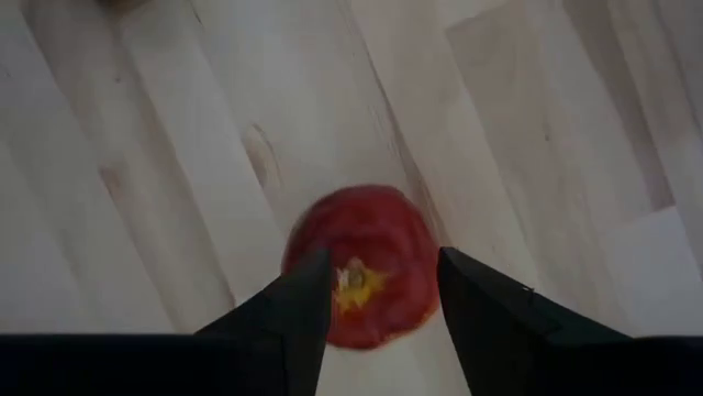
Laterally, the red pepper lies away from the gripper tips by 0.3 inches to the left.
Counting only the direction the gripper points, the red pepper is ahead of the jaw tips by 1.5 inches.
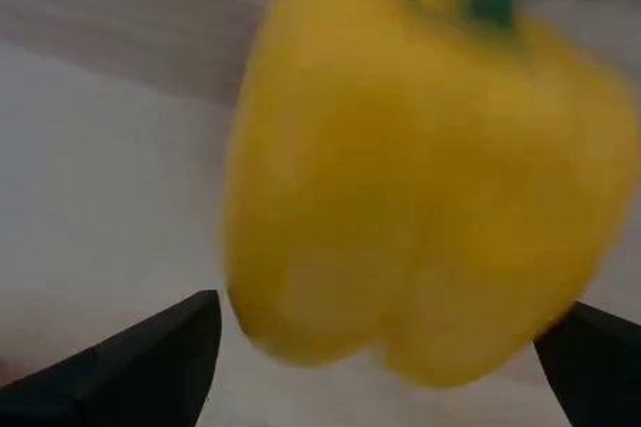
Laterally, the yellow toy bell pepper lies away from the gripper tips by 0.3 inches to the right.
